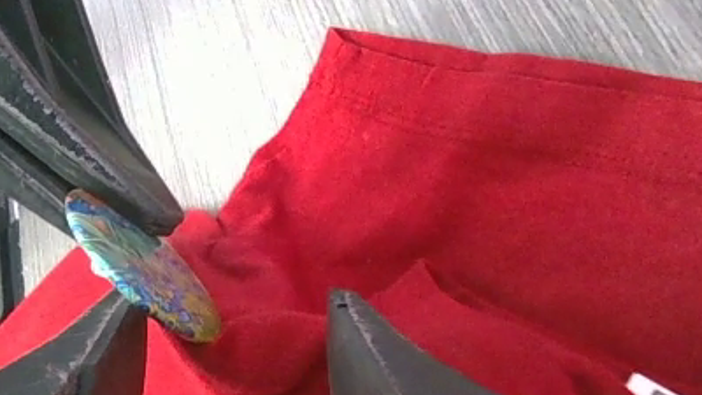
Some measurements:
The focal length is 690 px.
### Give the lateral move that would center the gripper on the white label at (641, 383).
109 millimetres to the right

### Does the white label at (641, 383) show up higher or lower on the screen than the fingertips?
lower

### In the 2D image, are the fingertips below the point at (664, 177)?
yes

